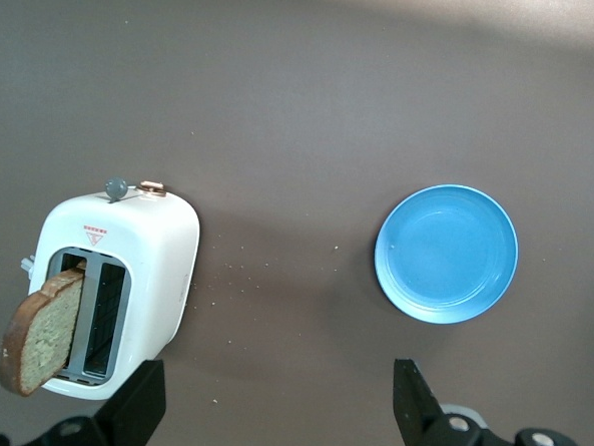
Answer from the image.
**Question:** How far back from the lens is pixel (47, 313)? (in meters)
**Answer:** about 0.364 m

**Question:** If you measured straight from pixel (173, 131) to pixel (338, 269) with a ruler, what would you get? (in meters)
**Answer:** about 0.302 m

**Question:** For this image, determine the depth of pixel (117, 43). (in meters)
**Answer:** about 0.526 m

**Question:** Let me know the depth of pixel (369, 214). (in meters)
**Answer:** about 0.553 m

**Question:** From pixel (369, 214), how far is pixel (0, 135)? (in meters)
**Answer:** about 0.529 m

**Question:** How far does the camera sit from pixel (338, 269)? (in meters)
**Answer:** about 0.565 m

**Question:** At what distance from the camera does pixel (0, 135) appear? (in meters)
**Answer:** about 0.546 m

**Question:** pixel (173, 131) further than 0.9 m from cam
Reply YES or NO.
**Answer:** NO

